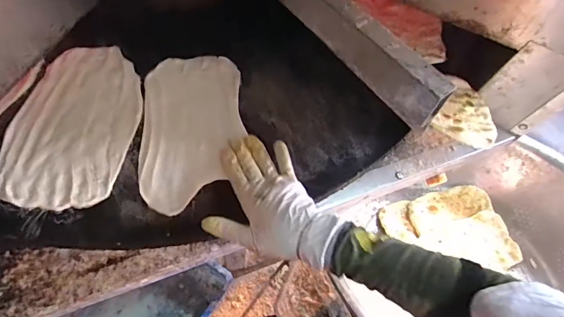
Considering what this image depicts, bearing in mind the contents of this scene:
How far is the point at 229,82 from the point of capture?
23.18 inches

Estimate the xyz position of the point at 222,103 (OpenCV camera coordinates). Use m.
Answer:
(-0.086, -0.079, 0.567)

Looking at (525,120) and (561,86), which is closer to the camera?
(561,86)

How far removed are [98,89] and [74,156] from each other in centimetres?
10.5

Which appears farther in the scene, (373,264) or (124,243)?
(124,243)

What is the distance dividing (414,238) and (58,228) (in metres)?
0.756

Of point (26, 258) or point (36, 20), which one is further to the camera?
point (26, 258)

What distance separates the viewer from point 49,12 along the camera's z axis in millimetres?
437

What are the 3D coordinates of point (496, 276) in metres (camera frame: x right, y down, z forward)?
(0.208, 0.114, 0.390)

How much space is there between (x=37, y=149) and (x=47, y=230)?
107 mm

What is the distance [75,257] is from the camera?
524 mm

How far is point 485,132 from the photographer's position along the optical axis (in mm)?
588

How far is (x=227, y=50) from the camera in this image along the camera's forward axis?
601 mm

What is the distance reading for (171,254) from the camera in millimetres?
542

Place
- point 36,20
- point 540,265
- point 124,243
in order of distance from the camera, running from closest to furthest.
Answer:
point 36,20
point 124,243
point 540,265

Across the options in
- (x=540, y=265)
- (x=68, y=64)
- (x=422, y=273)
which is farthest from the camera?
(x=540, y=265)

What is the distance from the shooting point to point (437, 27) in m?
0.690

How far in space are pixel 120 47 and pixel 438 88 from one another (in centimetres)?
45.5

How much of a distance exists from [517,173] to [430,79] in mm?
779

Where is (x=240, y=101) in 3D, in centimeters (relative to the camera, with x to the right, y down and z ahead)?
(-6.2, -8.5, 58.6)

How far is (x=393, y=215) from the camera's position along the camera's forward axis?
3.274 feet

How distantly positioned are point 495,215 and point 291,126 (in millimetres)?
688

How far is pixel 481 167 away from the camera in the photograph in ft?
3.455
